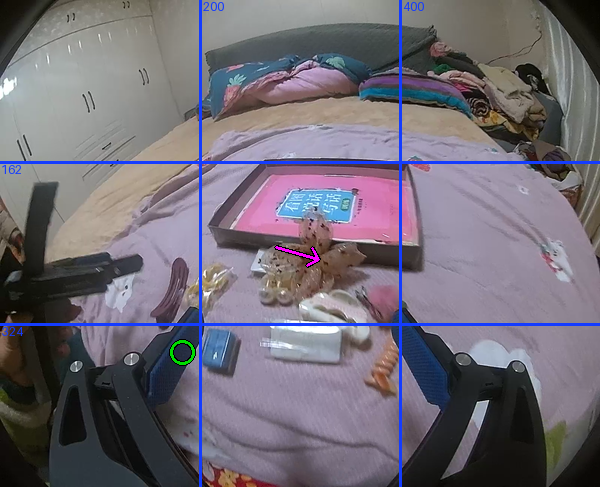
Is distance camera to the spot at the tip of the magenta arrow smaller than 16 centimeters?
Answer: no
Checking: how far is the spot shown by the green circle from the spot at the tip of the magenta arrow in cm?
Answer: 18.8 centimeters
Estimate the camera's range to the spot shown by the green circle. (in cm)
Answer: 8.5 centimeters
